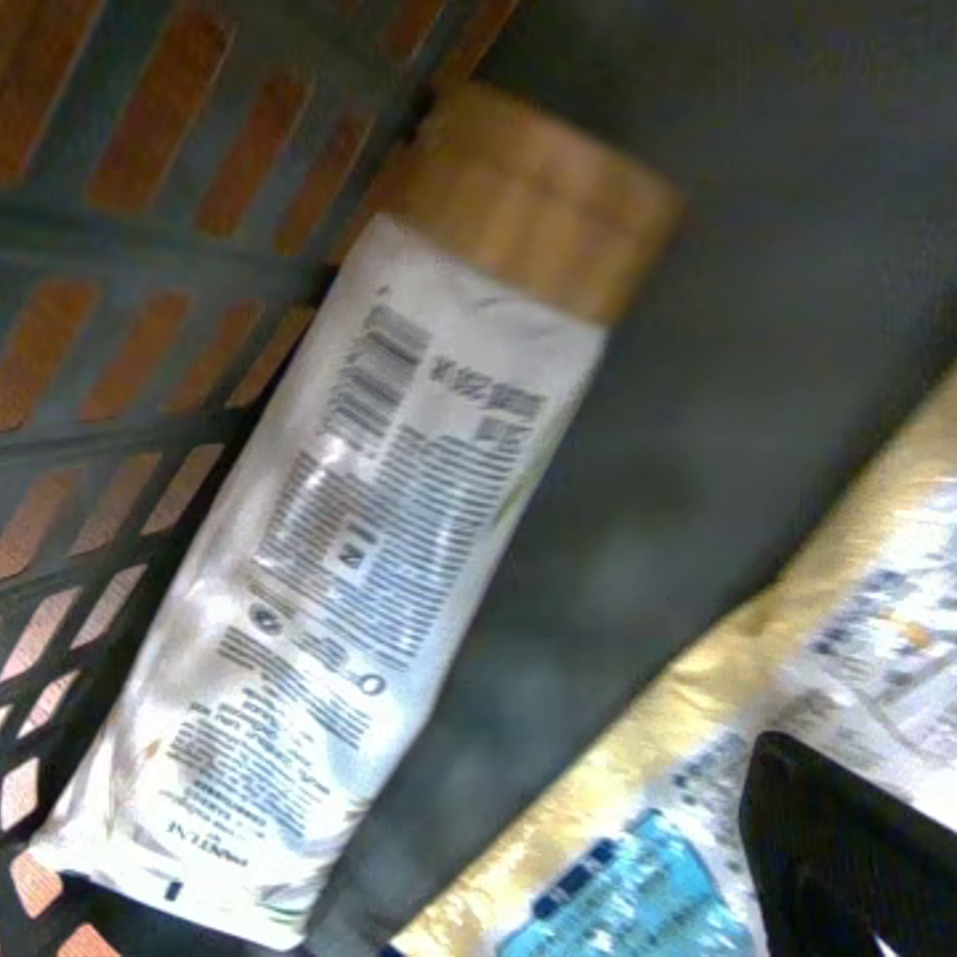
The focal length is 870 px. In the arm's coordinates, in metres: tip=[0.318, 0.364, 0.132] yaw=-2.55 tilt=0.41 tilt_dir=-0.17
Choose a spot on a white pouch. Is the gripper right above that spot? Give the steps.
White pouch: at (370, 556)
Going straight down, the gripper lands at: (485, 596)
Offset right in the image ≈ -0.021 m
Offset up in the image ≈ 0.008 m
Image right, in the arm's axes = (cos(yaw), sin(yaw)) = (cos(-2.55), sin(-2.55)) = (-0.830, -0.558)
Image up, in the arm's axes = (-sin(yaw), cos(yaw)) = (0.558, -0.830)
Move = offset right × image right + offset up × image up = -0.021 × (-0.830, -0.558) + 0.008 × (0.558, -0.830) = (0.022, 0.005) m
Target = tip + move = (0.318, 0.364) + (0.022, 0.005) = (0.340, 0.369) m
Length of the move = √(0.022² + 0.005²) = 0.023 m
Lined up (within 0.02 m)? 0.023 ≥ 0.02, so no
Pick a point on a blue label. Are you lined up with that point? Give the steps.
Blue label: at (647, 894)
Going straight down, the gripper lands at: (485, 596)
Offset right in the image ≈ 0.034 m
Offset up in the image ≈ -0.071 m
Image right, in the arm's axes = (cos(yaw), sin(yaw)) = (cos(-2.55), sin(-2.55)) = (-0.830, -0.558)
Image up, in the arm's axes = (-sin(yaw), cos(yaw)) = (0.558, -0.830)
Move = offset right × image right + offset up × image up = 0.034 × (-0.830, -0.558) + (-0.071) × (0.558, -0.830) = (-0.068, 0.040) m
Target = tip + move = (0.318, 0.364) + (-0.068, 0.040) = (0.250, 0.404) m
Length of the move = √((-0.068)² + 0.040²) = 0.079 m
Lined up (within 0.02 m)? 0.079 ≥ 0.02, so no
